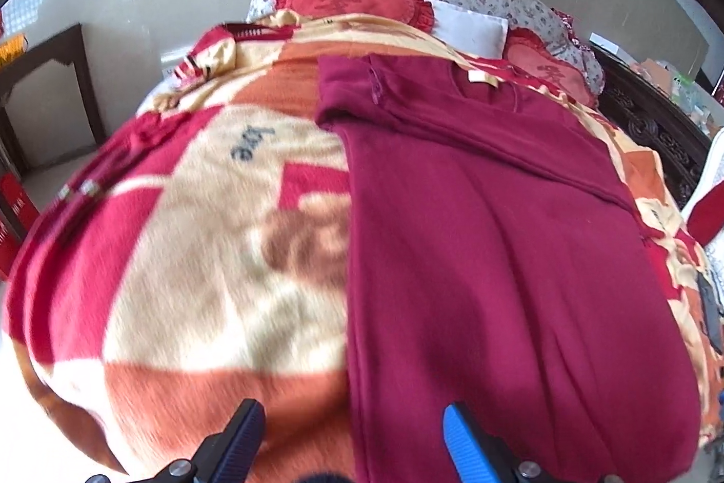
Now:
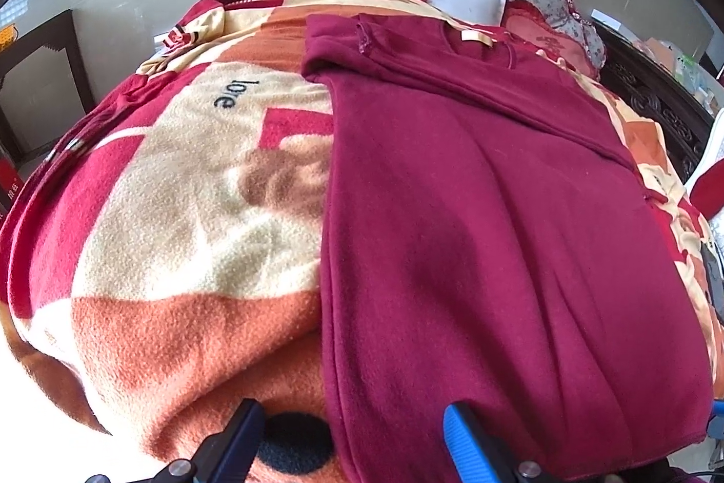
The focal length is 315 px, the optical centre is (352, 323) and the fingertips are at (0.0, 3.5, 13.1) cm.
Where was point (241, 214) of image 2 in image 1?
[267, 281]
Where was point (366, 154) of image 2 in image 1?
[383, 220]
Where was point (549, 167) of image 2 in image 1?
[553, 220]
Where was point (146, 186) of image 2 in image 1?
[171, 247]
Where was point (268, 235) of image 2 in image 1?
[296, 308]
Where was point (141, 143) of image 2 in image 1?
[161, 197]
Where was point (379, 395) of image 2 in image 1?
[400, 460]
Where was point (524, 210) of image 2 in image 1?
[528, 271]
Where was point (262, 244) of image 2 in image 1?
[291, 318]
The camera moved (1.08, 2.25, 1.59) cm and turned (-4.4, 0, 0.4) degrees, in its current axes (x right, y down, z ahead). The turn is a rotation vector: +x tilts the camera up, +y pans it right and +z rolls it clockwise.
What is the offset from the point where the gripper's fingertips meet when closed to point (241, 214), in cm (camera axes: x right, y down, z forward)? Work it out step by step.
In image 1: (267, 281)
Lens distortion: too large to triangulate
Depth ≈ 15.4 cm
Right of the camera ≈ -5.9 cm
Down from the camera ≈ -5.8 cm
From the fingertips = (right, down, depth) - fingertips = (-5.9, -5.8, 15.4) - (0.0, 3.5, 13.1) = (-5.9, -9.3, 2.3) cm
Between the fingers? no
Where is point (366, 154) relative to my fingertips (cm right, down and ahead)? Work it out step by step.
In image 1: (383, 220)
Lens distortion: too large to triangulate
Depth ≈ 17.0 cm
Right of the camera ≈ 0.9 cm
Down from the camera ≈ -10.1 cm
From the fingertips = (right, down, depth) - fingertips = (0.9, -10.1, 17.0) - (0.0, 3.5, 13.1) = (0.9, -13.6, 3.9) cm
Between the fingers? no
